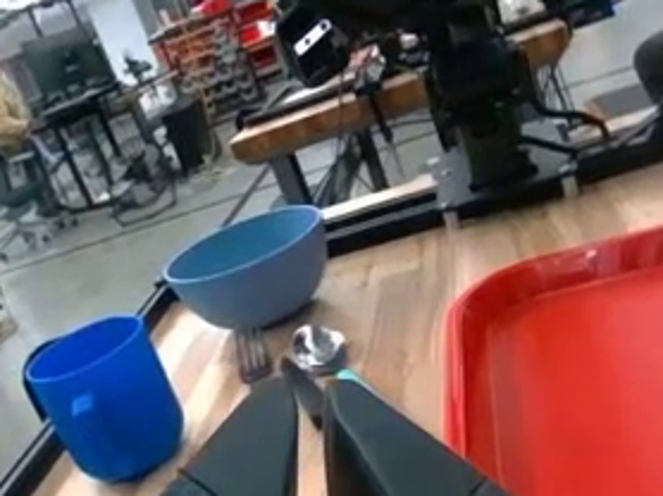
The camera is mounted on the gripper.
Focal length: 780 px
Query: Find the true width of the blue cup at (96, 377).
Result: about 0.081 meters
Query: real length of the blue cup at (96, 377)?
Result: about 0.116 meters
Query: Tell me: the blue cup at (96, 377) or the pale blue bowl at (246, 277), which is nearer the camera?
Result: the blue cup
